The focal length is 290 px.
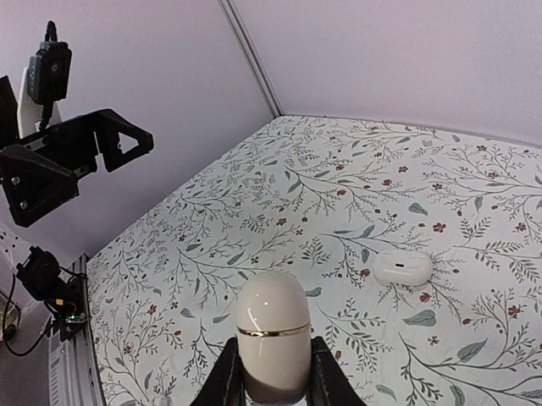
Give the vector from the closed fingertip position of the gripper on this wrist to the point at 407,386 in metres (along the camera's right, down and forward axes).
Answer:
(0.116, 0.107, 0.102)

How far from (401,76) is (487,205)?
0.32 m

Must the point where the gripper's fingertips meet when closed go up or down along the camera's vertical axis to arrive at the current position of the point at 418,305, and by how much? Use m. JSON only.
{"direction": "down", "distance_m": 0.053}

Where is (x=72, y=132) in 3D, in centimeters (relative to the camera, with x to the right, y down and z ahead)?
(-18.9, -6.6, 22.4)

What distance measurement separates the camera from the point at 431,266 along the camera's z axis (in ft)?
0.86

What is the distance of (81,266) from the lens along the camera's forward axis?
2.069ft

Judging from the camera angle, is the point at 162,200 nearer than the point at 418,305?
No

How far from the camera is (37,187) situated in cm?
17.5

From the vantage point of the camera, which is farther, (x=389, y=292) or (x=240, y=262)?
(x=240, y=262)

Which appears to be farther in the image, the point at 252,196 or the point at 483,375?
the point at 252,196

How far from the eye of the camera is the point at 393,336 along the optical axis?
240 millimetres

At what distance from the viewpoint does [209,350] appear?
31.0 centimetres

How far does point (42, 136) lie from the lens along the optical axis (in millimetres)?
200

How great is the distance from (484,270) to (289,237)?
0.27 m

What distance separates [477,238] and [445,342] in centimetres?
13.3

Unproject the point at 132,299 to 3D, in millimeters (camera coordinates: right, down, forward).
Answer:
(-243, 170, 443)

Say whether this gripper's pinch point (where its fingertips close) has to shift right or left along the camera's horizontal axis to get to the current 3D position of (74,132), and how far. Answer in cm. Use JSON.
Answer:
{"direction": "left", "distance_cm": 19.0}

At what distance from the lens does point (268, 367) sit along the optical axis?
7.2 cm

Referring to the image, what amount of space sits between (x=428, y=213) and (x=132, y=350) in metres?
0.45

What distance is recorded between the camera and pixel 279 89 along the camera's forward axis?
2.746ft

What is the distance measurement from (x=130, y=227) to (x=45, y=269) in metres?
0.27

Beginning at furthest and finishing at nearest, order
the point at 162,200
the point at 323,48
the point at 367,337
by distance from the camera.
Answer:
the point at 162,200, the point at 323,48, the point at 367,337

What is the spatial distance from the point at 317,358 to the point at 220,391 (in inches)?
1.10

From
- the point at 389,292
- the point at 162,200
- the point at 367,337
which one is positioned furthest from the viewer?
the point at 162,200

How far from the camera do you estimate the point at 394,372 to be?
21.1cm

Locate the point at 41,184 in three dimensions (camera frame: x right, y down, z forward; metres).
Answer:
(-0.182, -0.013, 0.178)

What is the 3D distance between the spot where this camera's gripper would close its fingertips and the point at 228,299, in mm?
290
